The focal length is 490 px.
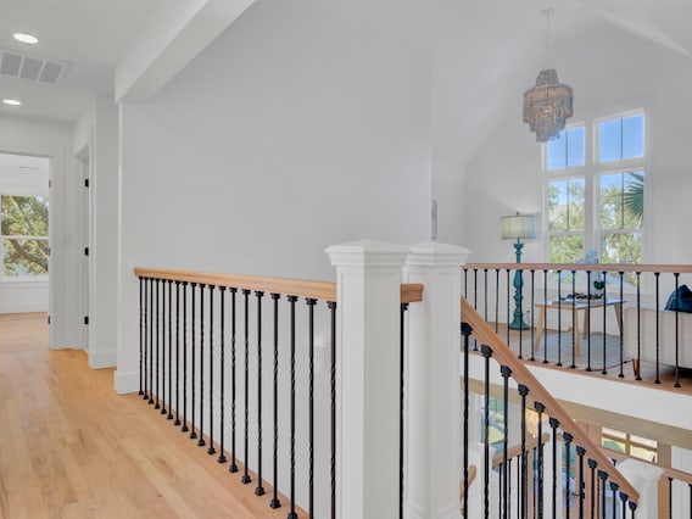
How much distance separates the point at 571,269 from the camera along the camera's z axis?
14.4ft

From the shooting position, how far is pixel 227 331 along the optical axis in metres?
3.84

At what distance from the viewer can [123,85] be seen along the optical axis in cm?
334

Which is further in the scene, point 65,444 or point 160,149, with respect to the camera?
point 160,149

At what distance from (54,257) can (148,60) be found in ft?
10.2

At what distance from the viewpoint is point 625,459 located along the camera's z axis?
4149 millimetres

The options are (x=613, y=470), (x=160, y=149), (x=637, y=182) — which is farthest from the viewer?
(x=637, y=182)

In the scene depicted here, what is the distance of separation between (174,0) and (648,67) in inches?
215

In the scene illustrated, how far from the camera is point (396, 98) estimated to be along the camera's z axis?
4947 millimetres

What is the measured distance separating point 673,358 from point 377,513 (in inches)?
134

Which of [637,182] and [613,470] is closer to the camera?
[613,470]

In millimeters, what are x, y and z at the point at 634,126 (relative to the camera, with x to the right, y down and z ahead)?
(3470, -1607, 5884)

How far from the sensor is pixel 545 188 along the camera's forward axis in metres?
6.66

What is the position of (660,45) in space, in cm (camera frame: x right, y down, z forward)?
(351, -238, 545)

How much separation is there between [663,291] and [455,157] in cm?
316

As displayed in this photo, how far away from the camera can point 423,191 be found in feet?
17.0

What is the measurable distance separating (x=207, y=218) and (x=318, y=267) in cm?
109

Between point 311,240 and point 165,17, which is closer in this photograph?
point 165,17

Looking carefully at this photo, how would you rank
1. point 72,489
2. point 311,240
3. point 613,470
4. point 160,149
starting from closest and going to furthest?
1. point 72,489
2. point 613,470
3. point 160,149
4. point 311,240

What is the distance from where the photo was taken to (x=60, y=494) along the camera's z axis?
2.00 meters

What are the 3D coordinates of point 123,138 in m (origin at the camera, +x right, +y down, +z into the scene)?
(-1.57, -0.85, 3.40)

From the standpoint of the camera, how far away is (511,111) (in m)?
6.89

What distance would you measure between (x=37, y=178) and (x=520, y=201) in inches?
300
